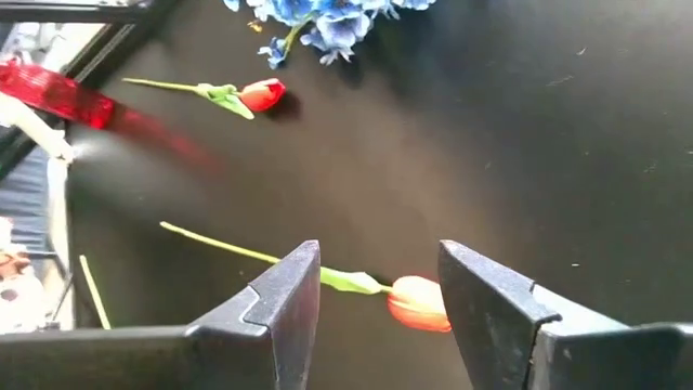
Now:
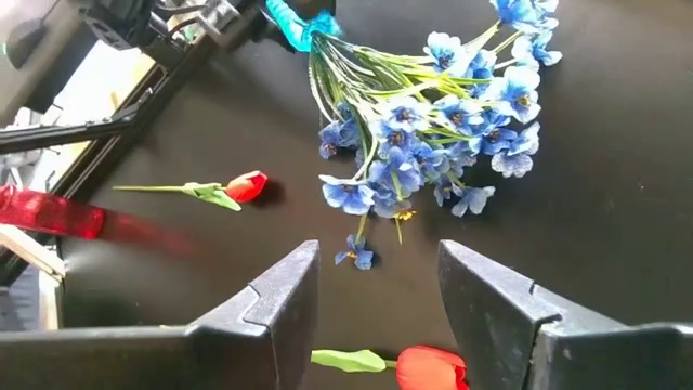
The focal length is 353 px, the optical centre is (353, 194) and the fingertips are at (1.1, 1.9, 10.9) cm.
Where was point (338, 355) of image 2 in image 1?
[334, 275]
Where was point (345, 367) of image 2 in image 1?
[338, 286]
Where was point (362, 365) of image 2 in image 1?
[355, 286]
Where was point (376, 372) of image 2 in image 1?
[367, 294]
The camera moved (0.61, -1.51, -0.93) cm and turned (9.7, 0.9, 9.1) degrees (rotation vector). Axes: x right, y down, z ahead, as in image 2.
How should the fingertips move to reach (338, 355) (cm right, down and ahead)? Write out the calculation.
Same point in image 1: (334, 275)
Lens distortion: small, but there's too little parallax to triangulate reliably
Estimated depth ~ 28.1 cm
Right of the camera = (x - centre x) * depth / focal length = (338 - 353) * 28.1 / 353 = -1.2 cm
Down from the camera = (y - centre y) * depth / focal length = (355 - 194) * 28.1 / 353 = 12.8 cm
From the fingertips = (right, down, depth) - fingertips = (-1.2, 12.8, 28.1) - (1.1, 1.9, 10.9) = (-2.3, 10.9, 17.2) cm
Would closing now pinch that exact spot? no
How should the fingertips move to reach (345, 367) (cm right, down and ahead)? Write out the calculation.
Same point in image 1: (338, 286)
Lens distortion: small, but there's too little parallax to triangulate reliably
Estimated depth ~ 27.9 cm
Right of the camera = (x - centre x) * depth / focal length = (345 - 353) * 27.9 / 353 = -0.6 cm
Down from the camera = (y - centre y) * depth / focal length = (367 - 194) * 27.9 / 353 = 13.7 cm
From the fingertips = (right, down, depth) - fingertips = (-0.6, 13.7, 27.9) - (1.1, 1.9, 10.9) = (-1.7, 11.8, 17.0) cm
Would closing now pinch that exact spot? no
